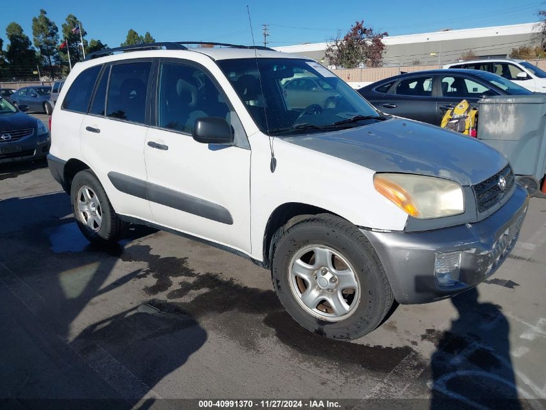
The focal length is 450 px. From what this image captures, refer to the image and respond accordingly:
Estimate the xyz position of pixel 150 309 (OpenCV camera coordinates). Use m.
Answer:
(-0.96, 0.82, 3.48)

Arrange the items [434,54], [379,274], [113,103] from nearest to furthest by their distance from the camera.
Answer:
[379,274]
[113,103]
[434,54]

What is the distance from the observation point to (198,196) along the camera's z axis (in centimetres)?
354

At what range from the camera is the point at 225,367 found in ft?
9.07

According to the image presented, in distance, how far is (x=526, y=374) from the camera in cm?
260

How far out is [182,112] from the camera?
369cm

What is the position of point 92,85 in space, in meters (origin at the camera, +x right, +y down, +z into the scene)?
(-1.85, -1.22, 4.56)

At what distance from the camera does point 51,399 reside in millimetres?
2497

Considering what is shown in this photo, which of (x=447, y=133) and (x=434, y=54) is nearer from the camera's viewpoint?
(x=447, y=133)

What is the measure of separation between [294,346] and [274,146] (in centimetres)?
136

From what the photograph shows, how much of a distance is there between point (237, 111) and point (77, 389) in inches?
82.2

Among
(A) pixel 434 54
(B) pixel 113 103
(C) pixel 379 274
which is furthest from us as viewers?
(A) pixel 434 54

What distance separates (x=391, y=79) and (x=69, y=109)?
605 cm

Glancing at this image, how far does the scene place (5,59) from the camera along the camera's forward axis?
50261 millimetres

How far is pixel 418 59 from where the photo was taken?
5523 centimetres

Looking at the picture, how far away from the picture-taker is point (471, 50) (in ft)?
169

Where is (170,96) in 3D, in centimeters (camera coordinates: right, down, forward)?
(-88, -93, 381)

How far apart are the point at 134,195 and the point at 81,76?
162 centimetres

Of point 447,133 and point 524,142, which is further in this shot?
point 524,142

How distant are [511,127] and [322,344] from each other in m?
4.44

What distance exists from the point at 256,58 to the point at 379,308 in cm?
229

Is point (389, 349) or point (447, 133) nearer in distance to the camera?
point (389, 349)

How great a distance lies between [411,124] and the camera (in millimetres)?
3811
